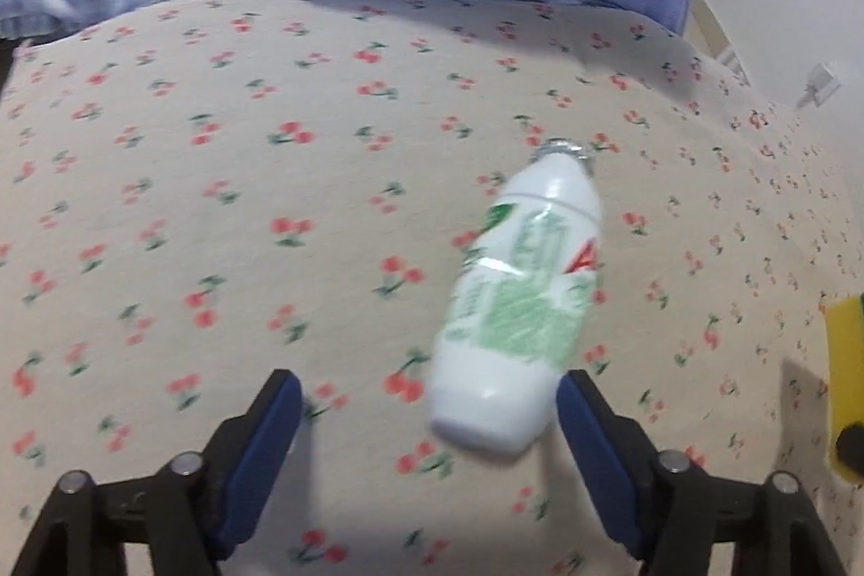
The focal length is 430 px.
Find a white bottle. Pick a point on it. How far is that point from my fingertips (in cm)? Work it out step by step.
Where the fingertips would meet: at (428, 380), depth ≈ 13.1 cm
White bottle: at (524, 290), depth ≈ 13.5 cm
Forward = object depth − fingertip depth = 13.5 − 13.1 = 0.4 cm
Right of the fingertips ≈ 3.1 cm
Down from the fingertips ≈ -2.8 cm
Total distance = √(forward² + right² + down²) = √(0.4² + 3.1² + (-2.8)²) = 4.2 cm
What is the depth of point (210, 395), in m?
0.12
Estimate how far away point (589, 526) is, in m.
0.13
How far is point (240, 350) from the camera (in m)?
0.13
